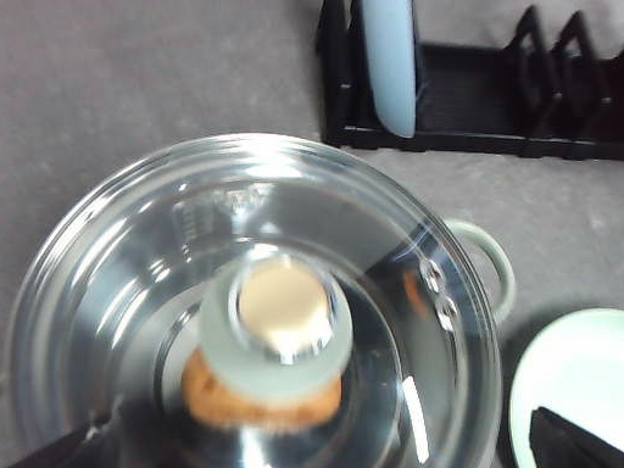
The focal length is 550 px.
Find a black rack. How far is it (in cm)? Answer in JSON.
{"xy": [522, 98], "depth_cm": 54.1}
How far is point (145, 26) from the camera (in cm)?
51.1
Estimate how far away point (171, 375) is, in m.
0.365
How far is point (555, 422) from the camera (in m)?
0.102
